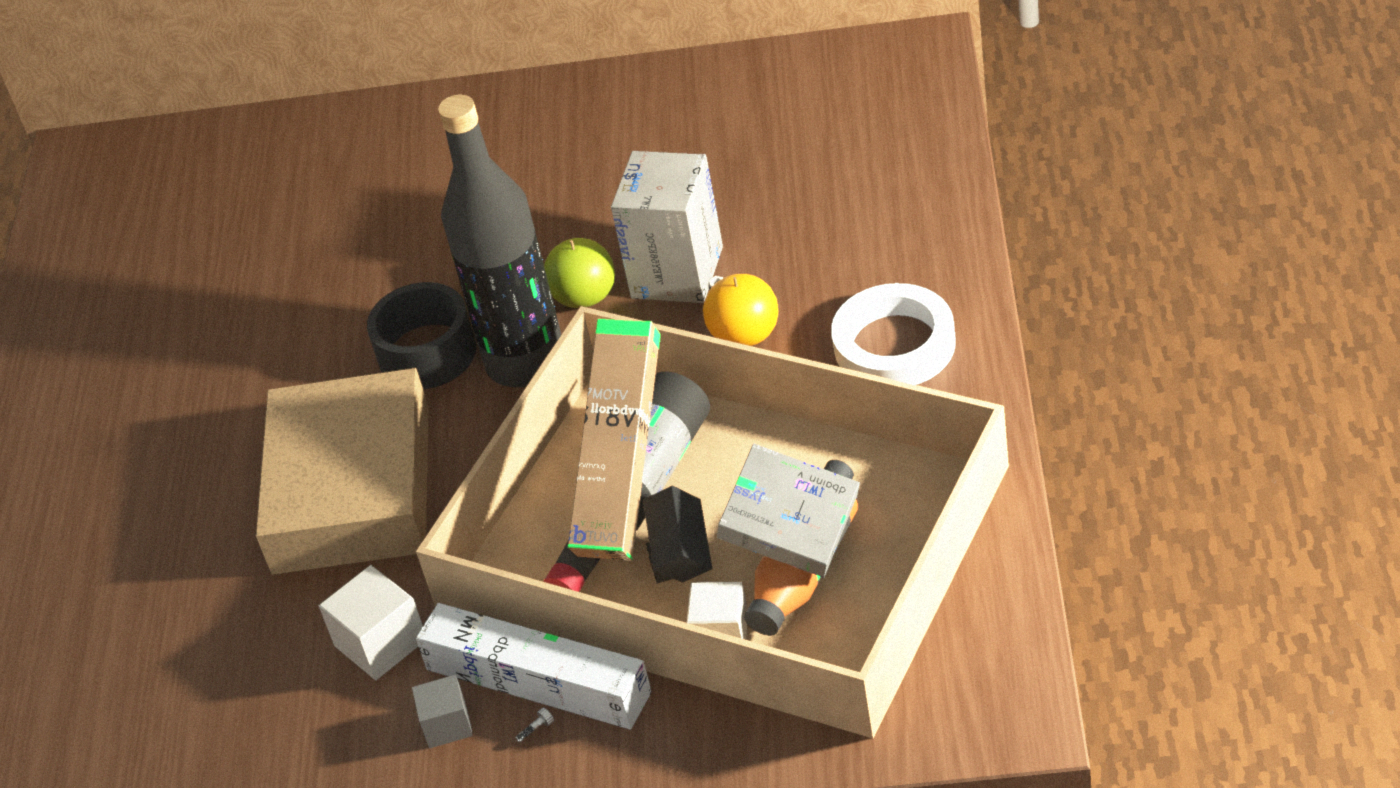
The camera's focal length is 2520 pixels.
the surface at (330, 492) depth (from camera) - 2.16 m.
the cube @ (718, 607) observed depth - 2.02 m.
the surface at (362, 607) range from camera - 2.06 m.
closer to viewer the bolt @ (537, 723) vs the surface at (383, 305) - The bolt @ (537, 723).
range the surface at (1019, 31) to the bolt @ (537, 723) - 1.99 m.
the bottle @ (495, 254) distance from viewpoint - 2.17 m.
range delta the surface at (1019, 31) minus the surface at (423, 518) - 1.55 m.
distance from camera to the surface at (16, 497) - 2.28 m.
